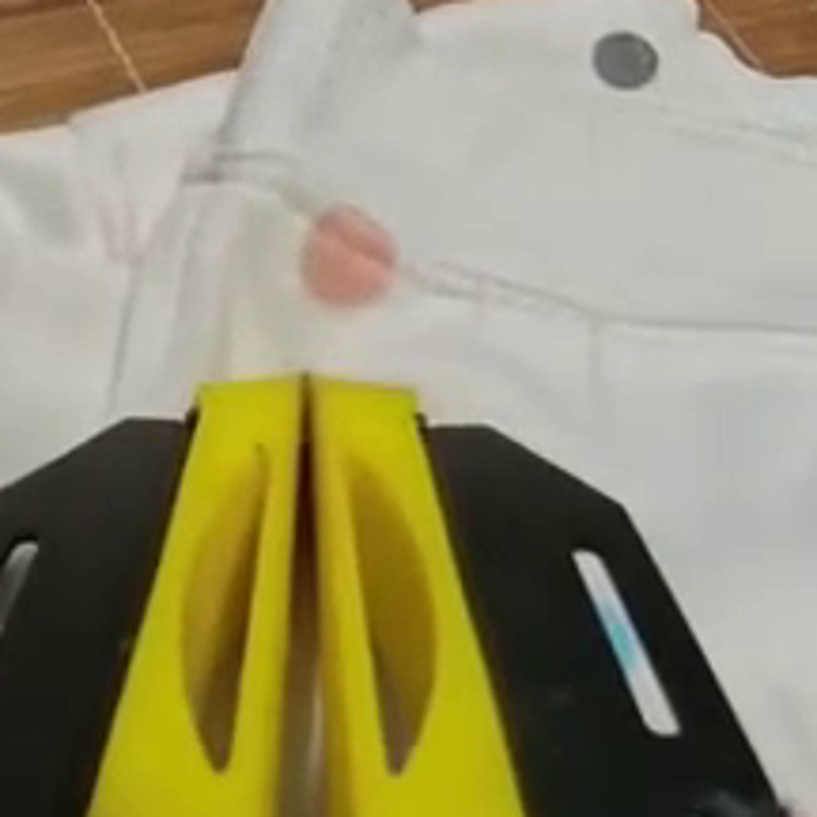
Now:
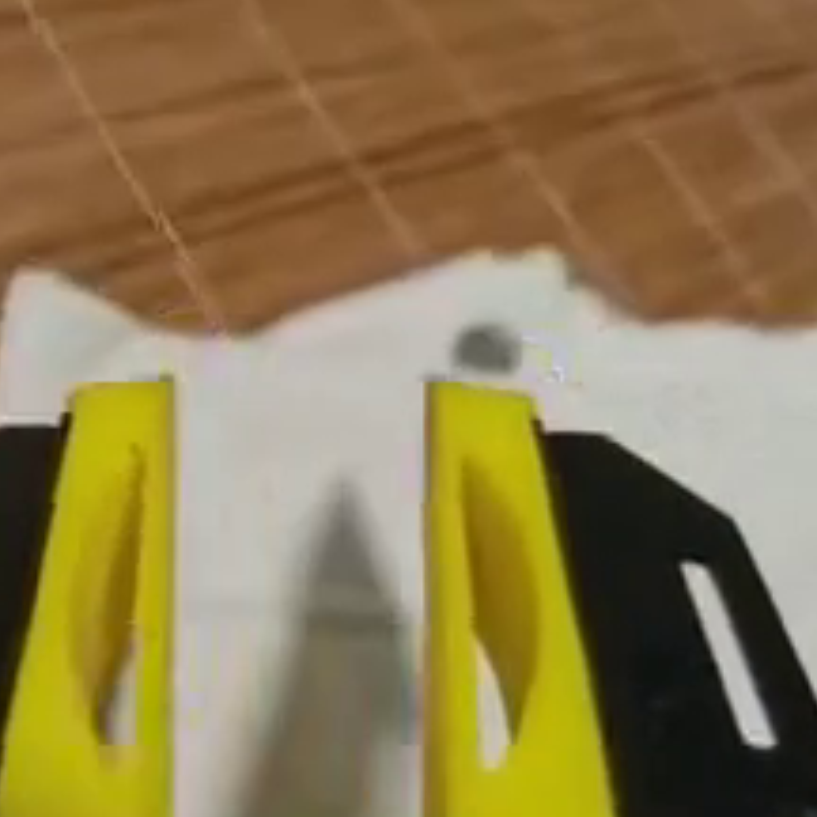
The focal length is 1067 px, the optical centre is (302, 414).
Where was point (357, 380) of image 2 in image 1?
[518, 56]
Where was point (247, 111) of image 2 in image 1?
out of view
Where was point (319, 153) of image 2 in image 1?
out of view
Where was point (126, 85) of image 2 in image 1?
out of view
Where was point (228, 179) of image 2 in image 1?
out of view
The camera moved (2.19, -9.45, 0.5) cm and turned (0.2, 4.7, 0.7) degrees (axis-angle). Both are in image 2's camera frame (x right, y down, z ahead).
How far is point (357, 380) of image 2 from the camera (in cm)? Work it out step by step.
In image 1: (518, 56)
Lens distortion: too large to triangulate
Depth ≈ 29.9 cm
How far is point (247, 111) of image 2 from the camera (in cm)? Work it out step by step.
In image 1: out of view, so can't triangulate
Depth ≈ 35.5 cm
